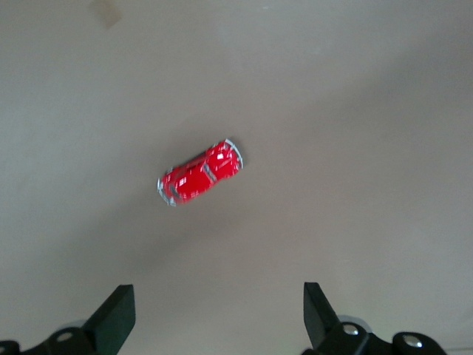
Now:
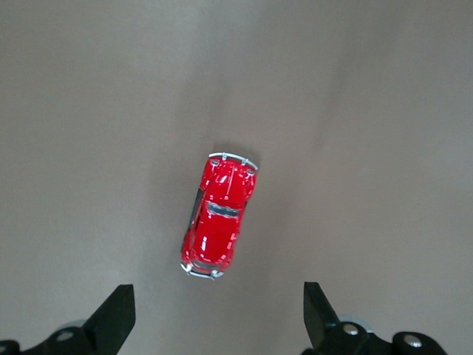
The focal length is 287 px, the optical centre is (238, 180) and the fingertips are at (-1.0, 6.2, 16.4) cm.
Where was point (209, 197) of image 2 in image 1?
[207, 161]
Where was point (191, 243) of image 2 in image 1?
[176, 175]
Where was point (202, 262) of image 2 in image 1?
[174, 189]
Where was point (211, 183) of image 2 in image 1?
[214, 155]
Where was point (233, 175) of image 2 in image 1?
[228, 159]
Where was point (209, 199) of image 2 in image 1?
[206, 162]
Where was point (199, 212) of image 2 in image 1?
[196, 164]
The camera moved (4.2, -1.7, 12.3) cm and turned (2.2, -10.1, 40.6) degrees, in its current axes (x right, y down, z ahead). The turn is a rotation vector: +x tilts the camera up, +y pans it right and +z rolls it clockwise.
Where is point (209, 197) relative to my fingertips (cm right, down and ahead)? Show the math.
Same point in image 1: (207, 161)
Lens distortion: small
With the camera's turn undone = (207, 161) rotated by (-2.2, 10.1, -40.6) degrees = (253, 179)
Shift in x = 253 - 209 = 44 px
Pixels from centre = 253 - 238 = 15 px
Depth = (focal length · move right - pixels from centre · move ahead) / shift = (287 · 4.2 - 15 · 12.3) / 44 = (1205.4 - 184.5) / 44 = 1020.9 / 44 = 23.2 cm
Right of the camera = (x - centre x) · depth / focal length = (209 - 238) · 23.2 / 287 = -2.3 cm
Down from the camera = (y - centre y) · depth / focal length = (197 - 180) · 23.2 / 287 = 1.4 cm
From the fingertips = (right, down, depth) - fingertips = (-2.3, 1.4, 23.2) - (-1.0, 6.2, 16.4) = (-1.3, -4.8, 6.8) cm
Between the fingers? no
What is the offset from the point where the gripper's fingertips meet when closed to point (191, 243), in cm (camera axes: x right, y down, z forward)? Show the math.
Same point in image 1: (176, 175)
Lens distortion: small
With the camera's turn undone = (176, 175) rotated by (-2.2, 10.1, -40.6) degrees = (239, 209)
Shift in x = 239 - 191 = 48 px
Pixels from centre = 239 - 238 = 1 px
Depth = (focal length · move right - pixels from centre · move ahead) / shift = (287 · 4.2 - 1 · 12.3) / 48 = (1205.4 - 12.3) / 48 = 1193.1 / 48 = 24.9 cm
Right of the camera = (x - centre x) · depth / focal length = (191 - 238) · 24.9 / 287 = -4.1 cm
Down from the camera = (y - centre y) · depth / focal length = (243 - 180) · 24.9 / 287 = 5.5 cm
From the fingertips = (right, down, depth) - fingertips = (-4.1, 5.5, 24.9) - (-1.0, 6.2, 16.4) = (-3.1, -0.7, 8.5) cm
Between the fingers? no
